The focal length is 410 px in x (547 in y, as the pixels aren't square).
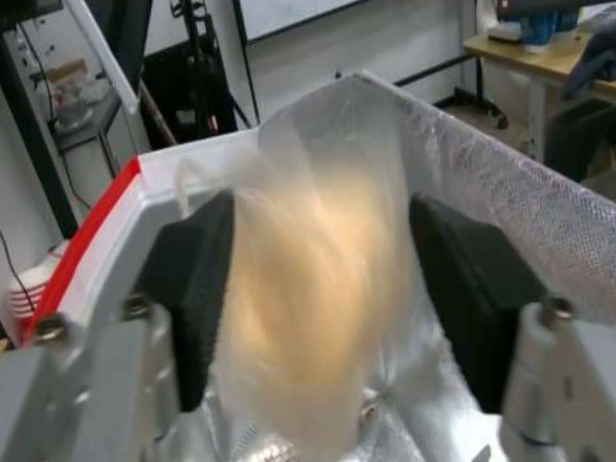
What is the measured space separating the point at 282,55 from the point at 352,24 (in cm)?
47.8

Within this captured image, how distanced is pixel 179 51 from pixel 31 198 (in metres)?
1.540

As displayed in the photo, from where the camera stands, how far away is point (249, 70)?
2.464 meters

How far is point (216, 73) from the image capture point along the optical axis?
1.863 metres

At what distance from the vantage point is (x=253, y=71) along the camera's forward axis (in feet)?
8.126

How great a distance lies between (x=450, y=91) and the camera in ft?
9.726

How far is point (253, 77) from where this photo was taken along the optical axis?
249.2 cm

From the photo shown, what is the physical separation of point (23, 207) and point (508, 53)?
1.421 m

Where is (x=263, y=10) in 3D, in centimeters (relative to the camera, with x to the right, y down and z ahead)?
(-24.4, -91.4, 218.8)

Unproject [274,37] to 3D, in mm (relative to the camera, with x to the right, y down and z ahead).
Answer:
(-209, -888, 2433)

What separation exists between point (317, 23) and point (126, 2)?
164.7cm

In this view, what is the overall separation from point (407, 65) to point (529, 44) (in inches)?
67.84

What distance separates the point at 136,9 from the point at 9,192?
48.1 centimetres

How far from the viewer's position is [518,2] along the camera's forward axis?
1.060 meters

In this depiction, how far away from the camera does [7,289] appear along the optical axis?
2.963 feet

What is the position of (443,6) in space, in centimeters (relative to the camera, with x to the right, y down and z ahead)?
(91.4, -113.9, 272.1)

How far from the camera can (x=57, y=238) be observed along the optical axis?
1.194 metres

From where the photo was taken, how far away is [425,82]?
2871 mm
